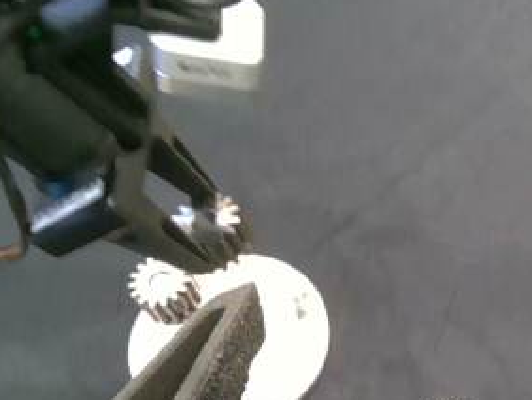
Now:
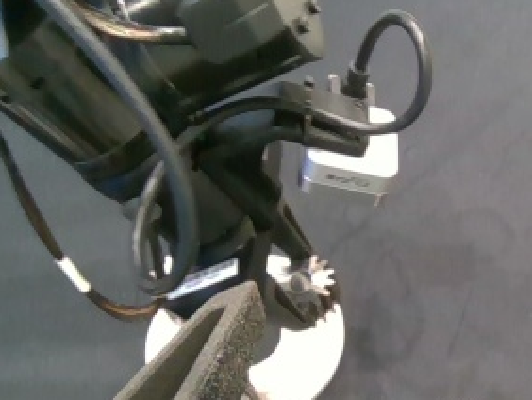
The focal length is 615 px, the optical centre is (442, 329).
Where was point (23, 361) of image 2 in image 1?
[4, 366]
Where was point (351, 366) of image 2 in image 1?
[336, 364]
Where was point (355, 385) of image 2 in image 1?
[340, 383]
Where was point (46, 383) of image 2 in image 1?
[28, 388]
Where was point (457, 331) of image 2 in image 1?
[442, 328]
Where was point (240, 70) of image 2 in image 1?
moved
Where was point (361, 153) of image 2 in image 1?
moved
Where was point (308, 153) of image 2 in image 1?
moved
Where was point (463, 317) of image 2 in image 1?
[448, 314]
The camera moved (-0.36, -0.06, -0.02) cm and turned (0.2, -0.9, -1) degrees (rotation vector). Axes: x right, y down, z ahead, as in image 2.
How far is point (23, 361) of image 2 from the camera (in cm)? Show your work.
In image 1: (4, 366)
Lens distortion: small
Without the rotation = (4, 366) rotated by (-0.2, 0.9, 1) degrees = (18, 360)
Parallax in x = 18 - 23 = -5 px, too small to triangulate
Depth: about 42.7 cm
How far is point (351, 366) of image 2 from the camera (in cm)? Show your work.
In image 1: (336, 364)
Lens distortion: small
Without the rotation = (336, 364) rotated by (-0.2, 0.9, 1) degrees = (345, 364)
Parallax in x = 345 - 351 = -6 px, too small to triangulate
Depth: about 43.0 cm
